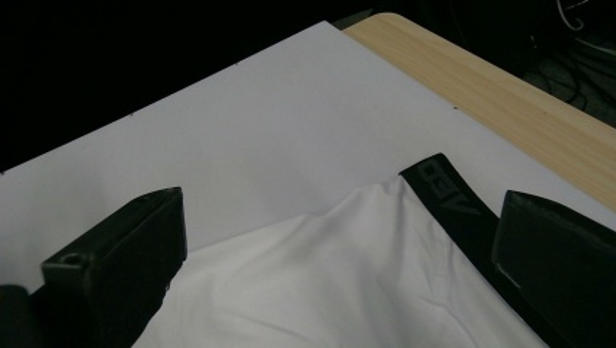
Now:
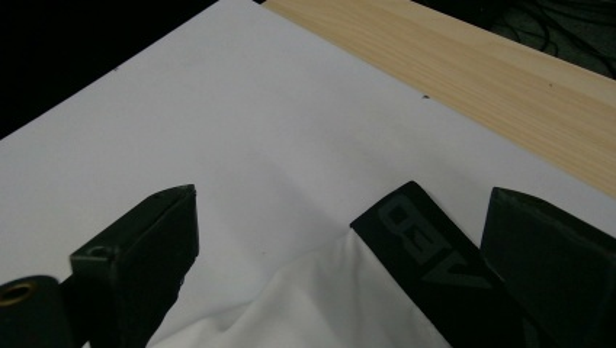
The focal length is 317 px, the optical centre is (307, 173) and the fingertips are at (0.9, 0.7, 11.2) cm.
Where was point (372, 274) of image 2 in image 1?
[410, 200]
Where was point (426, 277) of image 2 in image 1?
[443, 205]
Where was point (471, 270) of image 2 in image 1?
[471, 205]
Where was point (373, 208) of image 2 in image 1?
[415, 165]
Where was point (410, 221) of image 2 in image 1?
[436, 174]
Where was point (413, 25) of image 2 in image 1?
[452, 60]
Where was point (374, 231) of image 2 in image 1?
[414, 177]
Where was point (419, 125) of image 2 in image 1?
[448, 124]
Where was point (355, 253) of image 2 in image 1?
[401, 187]
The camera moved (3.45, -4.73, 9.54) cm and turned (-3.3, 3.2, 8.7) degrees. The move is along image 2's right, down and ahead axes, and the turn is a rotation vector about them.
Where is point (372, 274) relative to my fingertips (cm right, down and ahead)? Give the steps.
Same point in image 1: (410, 200)
Lens distortion: small
With the camera's turn undone = (410, 200) rotated by (3.3, -3.2, -8.7) degrees = (392, 167)
Disparity in y = 167 − 274 = -107 px
Pixels from centre = 167 − 173 = -6 px
Depth = (focal length × move down − pixels from centre × move ahead) / disparity = (317 × (-4.73) − (-6) × 9.54) / (-107) = (-1499.41 − (-57.24)) / (-107) = -1442.17 / (-107) = 13.5 cm
Right of the camera = (x − centre x) × depth / focal length = (372 − 307) × 13.5 / 317 = 2.8 cm
Down from the camera = (y − centre y) × depth / focal length = (274 − 173) × 13.5 / 317 = 4.3 cm
From the fingertips = (right, down, depth) − fingertips = (2.8, 4.3, 13.5) − (0.9, 0.7, 11.2) = (1.9, 3.6, 2.3) cm
Would closing now pinch that exact spot? no
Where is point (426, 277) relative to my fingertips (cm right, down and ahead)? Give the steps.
Same point in image 1: (443, 205)
Lens distortion: small
With the camera's turn undone = (443, 205) rotated by (3.3, -3.2, -8.7) degrees = (424, 167)
Disparity in y = 167 − 277 = -110 px
Pixels from centre = 167 − 173 = -6 px
Depth = (focal length × move down − pixels from centre × move ahead) / disparity = (317 × (-4.73) − (-6) × 9.54) / (-110) = (-1499.41 − (-57.24)) / (-110) = -1442.17 / (-110) = 13.1 cm
Right of the camera = (x − centre x) × depth / focal length = (426 − 307) × 13.1 / 317 = 4.9 cm
Down from the camera = (y − centre y) × depth / focal length = (277 − 173) × 13.1 / 317 = 4.3 cm
From the fingertips = (right, down, depth) − fingertips = (4.9, 4.3, 13.1) − (0.9, 0.7, 11.2) = (4.0, 3.6, 1.9) cm
Would closing now pinch that exact spot? no
